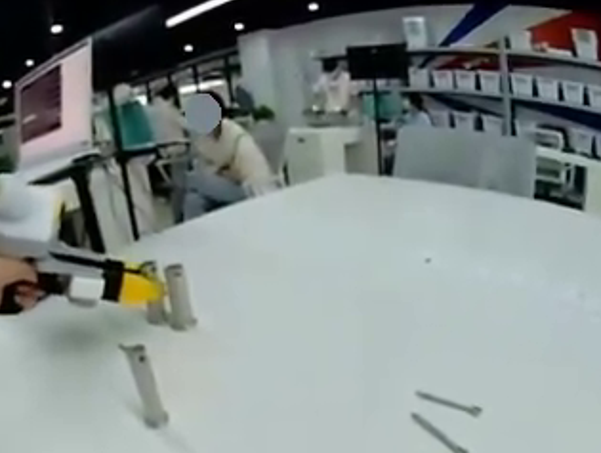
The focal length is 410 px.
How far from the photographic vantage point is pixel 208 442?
23.1 cm

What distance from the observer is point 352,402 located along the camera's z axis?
269 mm

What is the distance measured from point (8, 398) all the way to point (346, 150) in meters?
3.931

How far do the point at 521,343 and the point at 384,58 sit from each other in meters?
3.941

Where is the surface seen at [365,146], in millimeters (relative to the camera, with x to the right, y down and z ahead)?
(678, -834, 4087)

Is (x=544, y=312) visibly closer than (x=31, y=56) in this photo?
Yes

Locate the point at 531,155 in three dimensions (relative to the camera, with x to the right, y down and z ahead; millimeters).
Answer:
(625, -224, 958)

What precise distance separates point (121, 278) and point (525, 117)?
5.193 meters

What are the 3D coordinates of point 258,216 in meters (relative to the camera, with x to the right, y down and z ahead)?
(-0.081, -0.019, 0.793)

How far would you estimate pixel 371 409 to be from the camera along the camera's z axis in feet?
0.851

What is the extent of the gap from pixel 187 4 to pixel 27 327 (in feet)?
18.592

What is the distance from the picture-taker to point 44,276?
31.4 centimetres

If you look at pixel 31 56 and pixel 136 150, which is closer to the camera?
pixel 136 150

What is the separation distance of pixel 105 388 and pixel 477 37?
5.838 metres

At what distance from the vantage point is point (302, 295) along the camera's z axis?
0.444 meters

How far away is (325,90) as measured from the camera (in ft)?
16.651

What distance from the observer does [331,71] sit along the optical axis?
5.517 m

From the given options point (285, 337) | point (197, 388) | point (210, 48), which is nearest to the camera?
point (197, 388)

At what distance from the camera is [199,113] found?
2.262 m

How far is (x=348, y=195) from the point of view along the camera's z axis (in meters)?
0.936

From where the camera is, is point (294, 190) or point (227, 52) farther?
point (227, 52)

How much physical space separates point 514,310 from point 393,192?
0.605m

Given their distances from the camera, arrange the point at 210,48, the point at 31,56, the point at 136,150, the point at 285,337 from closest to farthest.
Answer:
the point at 285,337 < the point at 136,150 < the point at 31,56 < the point at 210,48
